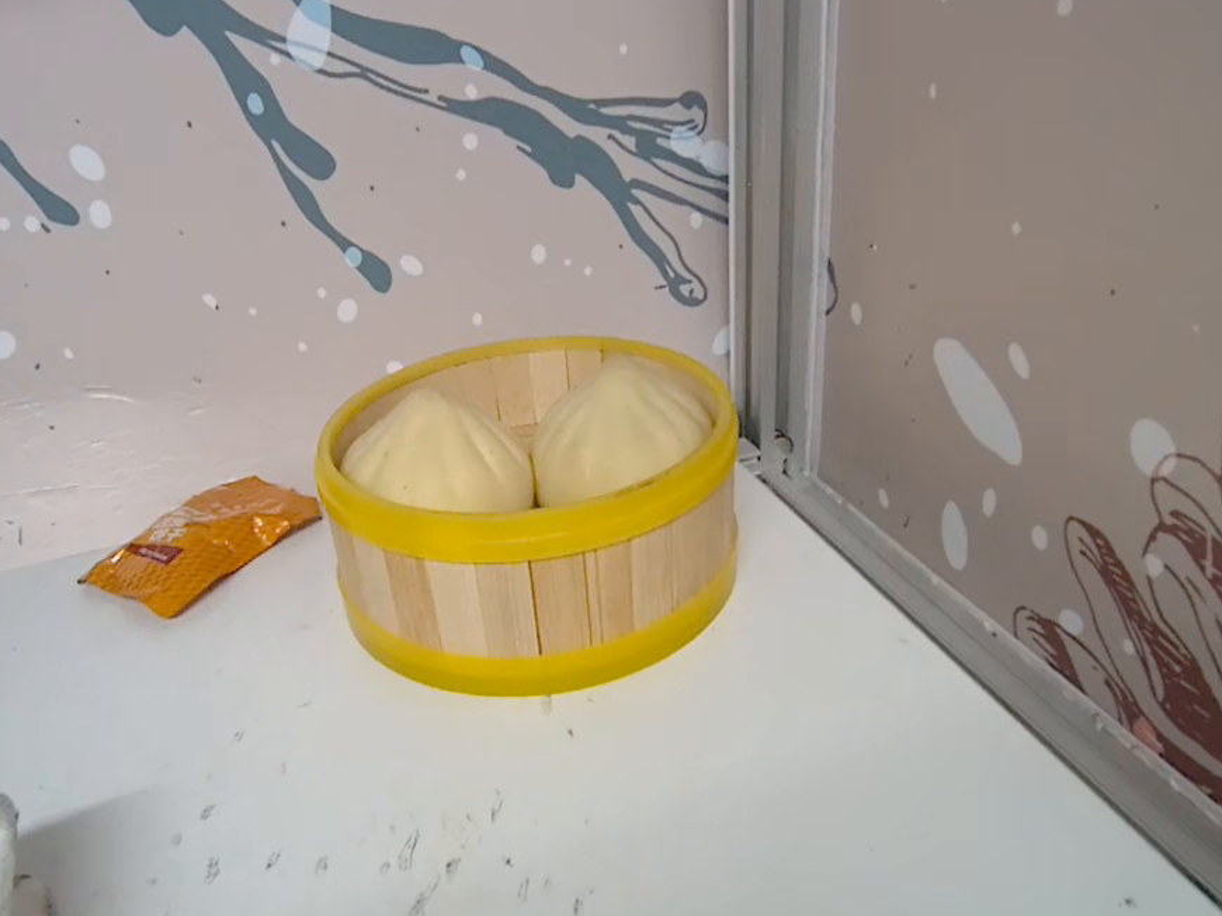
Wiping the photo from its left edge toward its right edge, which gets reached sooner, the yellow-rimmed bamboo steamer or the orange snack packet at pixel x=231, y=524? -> the orange snack packet
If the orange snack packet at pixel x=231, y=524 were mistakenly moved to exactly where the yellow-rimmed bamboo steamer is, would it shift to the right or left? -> right
